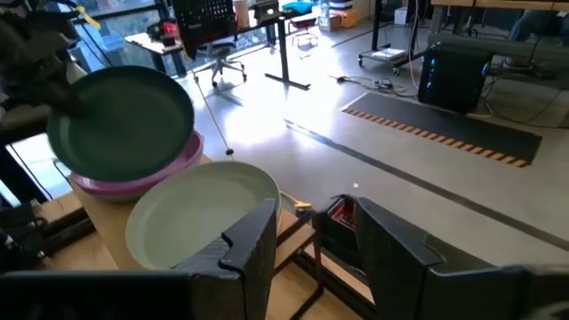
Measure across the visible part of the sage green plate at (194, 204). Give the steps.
Actual size ≈ 18.7 cm
Edge pixels: (125, 239), (274, 181)
Apparent size = sqrt((274 - 125)^2 + (239 - 181)^2) = 160 px
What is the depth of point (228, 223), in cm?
35.4
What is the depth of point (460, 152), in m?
2.116
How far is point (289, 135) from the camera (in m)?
2.523
